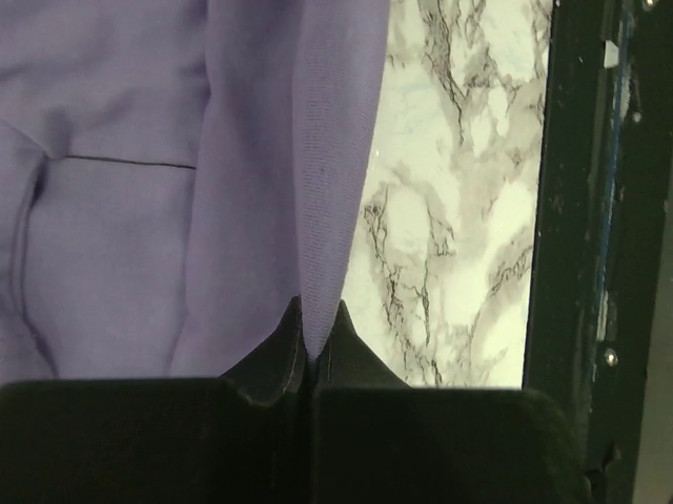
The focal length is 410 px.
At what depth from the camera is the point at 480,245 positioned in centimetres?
23.8

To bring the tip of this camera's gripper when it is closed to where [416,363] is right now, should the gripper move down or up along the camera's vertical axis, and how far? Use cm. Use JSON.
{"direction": "down", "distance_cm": 4.1}

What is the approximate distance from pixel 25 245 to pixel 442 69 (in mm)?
203

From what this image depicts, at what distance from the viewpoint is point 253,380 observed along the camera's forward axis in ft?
0.256

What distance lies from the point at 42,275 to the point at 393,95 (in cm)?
17.1

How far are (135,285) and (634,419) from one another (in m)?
0.362

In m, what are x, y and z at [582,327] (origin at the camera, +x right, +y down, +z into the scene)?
(0.166, 0.048, 0.279)

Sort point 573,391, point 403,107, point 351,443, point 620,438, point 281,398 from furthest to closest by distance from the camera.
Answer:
1. point 620,438
2. point 573,391
3. point 403,107
4. point 281,398
5. point 351,443

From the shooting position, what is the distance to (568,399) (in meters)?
0.283

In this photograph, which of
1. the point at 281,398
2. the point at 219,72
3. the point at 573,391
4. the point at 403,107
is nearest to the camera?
the point at 281,398

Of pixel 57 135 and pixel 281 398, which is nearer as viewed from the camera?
pixel 281 398

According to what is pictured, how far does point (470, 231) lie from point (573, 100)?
112mm

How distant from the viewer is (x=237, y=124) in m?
0.168

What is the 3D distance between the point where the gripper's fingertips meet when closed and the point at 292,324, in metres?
0.034

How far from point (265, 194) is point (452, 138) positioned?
11.1 centimetres

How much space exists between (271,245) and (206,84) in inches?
2.75

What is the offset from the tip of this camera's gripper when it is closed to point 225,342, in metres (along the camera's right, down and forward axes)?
(-0.041, 0.017, 0.023)

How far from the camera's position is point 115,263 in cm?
16.0

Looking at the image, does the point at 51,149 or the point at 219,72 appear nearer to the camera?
the point at 51,149

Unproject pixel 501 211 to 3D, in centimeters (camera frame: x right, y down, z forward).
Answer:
(9.5, -2.7, 24.1)

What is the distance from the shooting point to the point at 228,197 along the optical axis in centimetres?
17.0

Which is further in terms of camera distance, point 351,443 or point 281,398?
point 281,398

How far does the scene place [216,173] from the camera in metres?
0.168

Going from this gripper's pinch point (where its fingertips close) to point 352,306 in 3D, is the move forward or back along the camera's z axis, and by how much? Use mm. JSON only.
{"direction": "forward", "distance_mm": 60}

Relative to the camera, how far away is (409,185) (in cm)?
21.4

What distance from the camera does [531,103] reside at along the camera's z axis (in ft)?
0.789

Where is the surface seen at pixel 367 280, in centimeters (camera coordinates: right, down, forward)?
(1.4, 1.2, 21.1)
